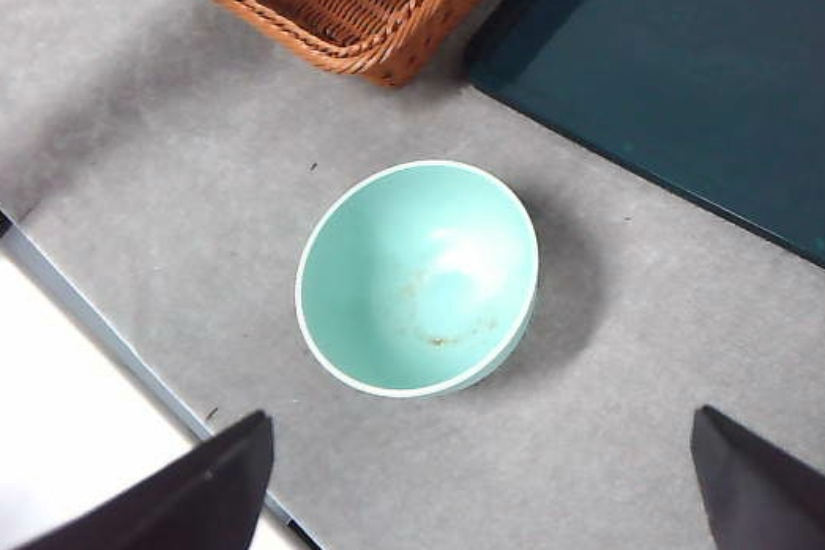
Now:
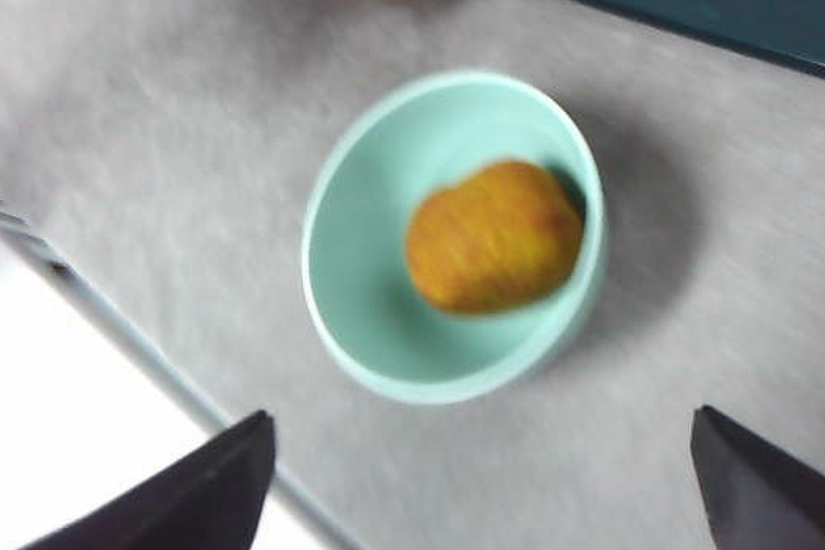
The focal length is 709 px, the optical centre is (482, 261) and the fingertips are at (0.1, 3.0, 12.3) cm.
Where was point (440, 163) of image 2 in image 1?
[416, 222]
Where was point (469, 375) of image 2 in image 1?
[415, 385]
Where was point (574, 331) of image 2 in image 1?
[501, 360]
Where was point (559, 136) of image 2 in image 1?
[511, 217]
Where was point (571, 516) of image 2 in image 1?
[477, 502]
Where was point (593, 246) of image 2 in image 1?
[526, 300]
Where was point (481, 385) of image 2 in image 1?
[421, 392]
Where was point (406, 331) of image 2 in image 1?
[365, 347]
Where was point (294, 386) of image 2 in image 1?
[255, 385]
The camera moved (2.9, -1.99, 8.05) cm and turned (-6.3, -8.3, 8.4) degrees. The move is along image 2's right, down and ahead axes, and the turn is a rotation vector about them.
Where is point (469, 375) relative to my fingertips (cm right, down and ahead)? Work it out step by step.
Same point in image 1: (415, 385)
Lens distortion: small
Corrected for the turn = (415, 385) rotated by (6.3, 8.3, -8.4) degrees = (531, 307)
Disparity in y = 307 - 375 = -68 px
Pixels from centre = 307 - 261 = 46 px
Depth = (focal length * move down - pixels from centre * move ahead) / disparity = (709 * (-1.99) - 46 * 8.05) / (-68) = (-1410.91 - 370.3) / (-68) = -1781.21 / (-68) = 26.2 cm
Right of the camera = (x - centre x) * depth / focal length = (469 - 482) * 26.2 / 709 = -0.5 cm
Down from the camera = (y - centre y) * depth / focal length = (375 - 261) * 26.2 / 709 = 4.2 cm
Offset = (right, down, depth) - fingertips = (-0.5, 4.2, 26.2) - (0.1, 3.0, 12.3) = (-0.6, 1.2, 13.9) cm
Between the fingers? no
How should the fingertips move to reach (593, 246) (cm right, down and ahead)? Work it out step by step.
Same point in image 1: (526, 300)
Lens distortion: small
Corrected for the turn = (526, 300) rotated by (6.3, 8.3, -8.4) degrees = (630, 207)
Disparity in y = 207 - 246 = -39 px
Pixels from centre = 207 - 261 = -54 px
Depth = (focal length * move down - pixels from centre * move ahead) / disparity = (709 * (-1.99) - (-54) * 8.05) / (-39) = (-1410.91 - (-434.7)) / (-39) = -976.21 / (-39) = 25.0 cm
Right of the camera = (x - centre x) * depth / focal length = (593 - 482) * 25.0 / 709 = 3.9 cm
Down from the camera = (y - centre y) * depth / focal length = (246 - 261) * 25.0 / 709 = -0.5 cm
Offset = (right, down, depth) - fingertips = (3.9, -0.5, 25.0) - (0.1, 3.0, 12.3) = (3.8, -3.5, 12.7) cm
Between the fingers? no
